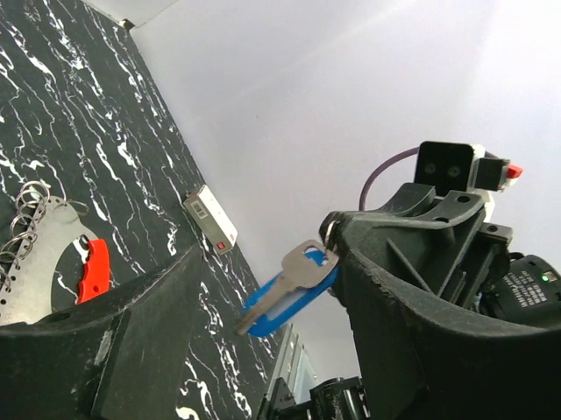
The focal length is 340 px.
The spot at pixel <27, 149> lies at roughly 0.325 m from the camera.
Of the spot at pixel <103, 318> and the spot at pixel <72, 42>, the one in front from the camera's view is the spot at pixel <103, 318>.
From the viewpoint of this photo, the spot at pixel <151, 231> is 0.454 m away.
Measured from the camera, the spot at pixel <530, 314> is 0.239 m away.
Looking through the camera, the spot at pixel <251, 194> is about 0.753 m away.
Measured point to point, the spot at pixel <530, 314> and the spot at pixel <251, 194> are 0.574 m apart.
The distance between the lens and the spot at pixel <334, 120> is 0.705 m.
